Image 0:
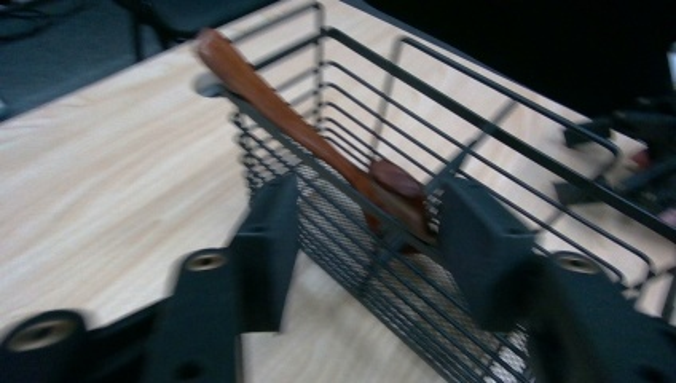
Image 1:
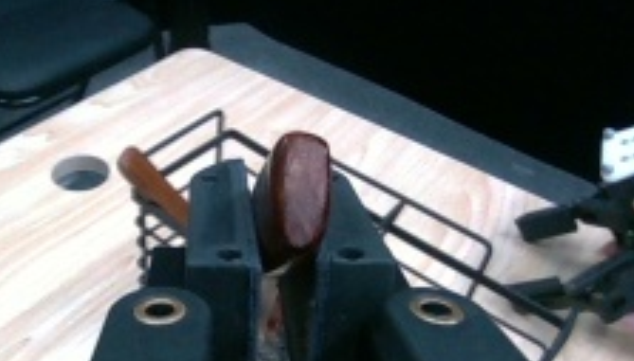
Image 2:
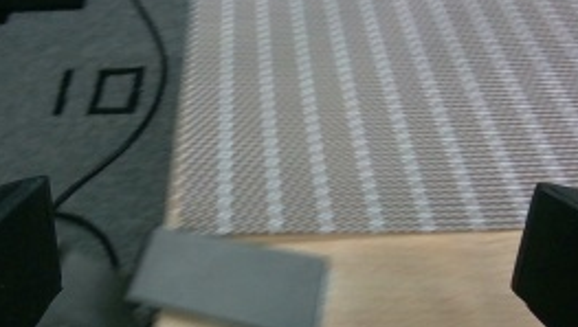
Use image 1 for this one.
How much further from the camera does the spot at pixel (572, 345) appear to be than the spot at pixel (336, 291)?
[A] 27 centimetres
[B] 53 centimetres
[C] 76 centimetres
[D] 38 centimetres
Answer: D
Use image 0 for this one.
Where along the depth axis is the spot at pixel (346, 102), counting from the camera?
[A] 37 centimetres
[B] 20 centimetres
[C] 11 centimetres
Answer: A
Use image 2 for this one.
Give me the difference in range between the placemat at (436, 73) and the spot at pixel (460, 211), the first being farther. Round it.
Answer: 3 centimetres
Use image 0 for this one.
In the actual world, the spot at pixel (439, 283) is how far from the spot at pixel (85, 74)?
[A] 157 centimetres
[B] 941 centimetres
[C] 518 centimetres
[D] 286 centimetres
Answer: A
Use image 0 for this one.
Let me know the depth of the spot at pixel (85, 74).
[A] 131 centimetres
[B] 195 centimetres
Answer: A
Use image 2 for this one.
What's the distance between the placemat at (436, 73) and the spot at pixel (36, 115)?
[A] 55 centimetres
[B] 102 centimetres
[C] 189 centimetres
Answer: B
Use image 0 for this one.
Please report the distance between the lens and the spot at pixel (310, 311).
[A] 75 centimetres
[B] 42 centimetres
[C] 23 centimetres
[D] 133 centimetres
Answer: C
